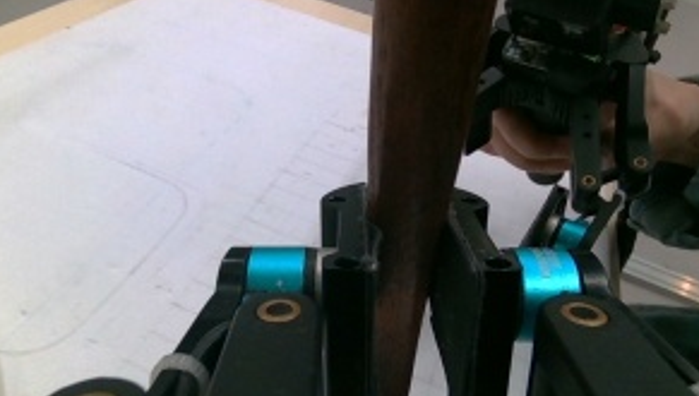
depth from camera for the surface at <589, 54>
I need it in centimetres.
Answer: 23.1 centimetres
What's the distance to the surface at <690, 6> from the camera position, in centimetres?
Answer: 344.0 centimetres
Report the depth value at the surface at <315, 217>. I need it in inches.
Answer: 13.9 inches
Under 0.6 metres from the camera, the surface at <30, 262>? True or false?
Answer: true
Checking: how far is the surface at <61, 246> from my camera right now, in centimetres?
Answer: 29.6 centimetres
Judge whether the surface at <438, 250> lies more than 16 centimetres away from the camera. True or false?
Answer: false
